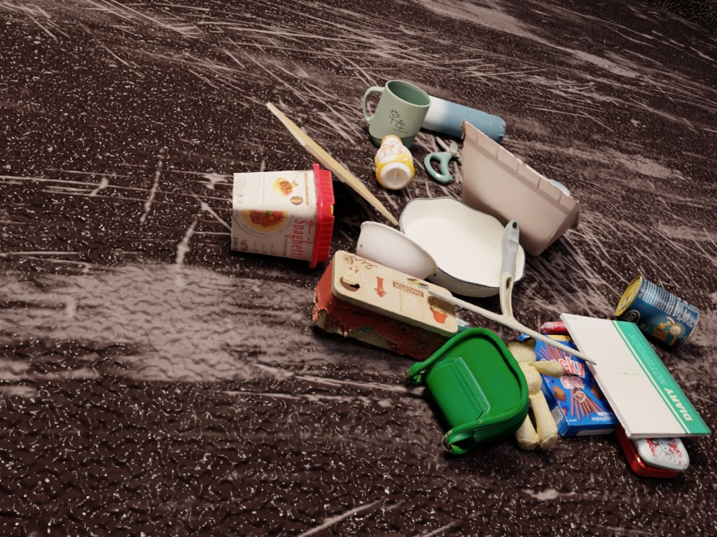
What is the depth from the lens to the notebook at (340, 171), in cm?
107.7
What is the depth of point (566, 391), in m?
0.993
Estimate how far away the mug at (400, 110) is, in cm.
131.4
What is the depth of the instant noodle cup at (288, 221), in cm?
97.3
